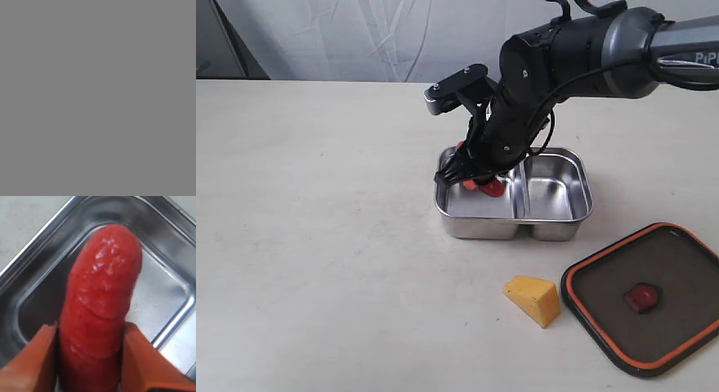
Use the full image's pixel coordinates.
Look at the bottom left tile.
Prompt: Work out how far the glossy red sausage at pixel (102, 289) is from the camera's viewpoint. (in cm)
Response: 9.2 cm

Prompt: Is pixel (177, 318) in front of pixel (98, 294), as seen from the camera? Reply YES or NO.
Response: NO

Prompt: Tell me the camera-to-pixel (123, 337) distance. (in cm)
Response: 10.6 cm

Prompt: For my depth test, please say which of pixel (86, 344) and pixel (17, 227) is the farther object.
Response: pixel (17, 227)

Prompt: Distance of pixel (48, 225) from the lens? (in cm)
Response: 14.2 cm

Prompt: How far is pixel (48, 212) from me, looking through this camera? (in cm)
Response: 20.6 cm

